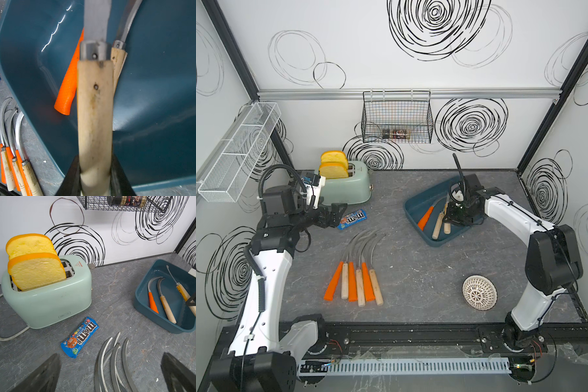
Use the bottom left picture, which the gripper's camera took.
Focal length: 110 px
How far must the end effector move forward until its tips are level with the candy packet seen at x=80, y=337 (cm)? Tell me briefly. Approximately 20.1cm.
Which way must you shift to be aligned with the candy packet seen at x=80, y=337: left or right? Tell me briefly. Left, that's it.
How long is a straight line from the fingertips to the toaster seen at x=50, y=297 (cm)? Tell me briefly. Close to 24.8cm.
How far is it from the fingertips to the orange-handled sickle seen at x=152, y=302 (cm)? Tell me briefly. About 43.5cm.
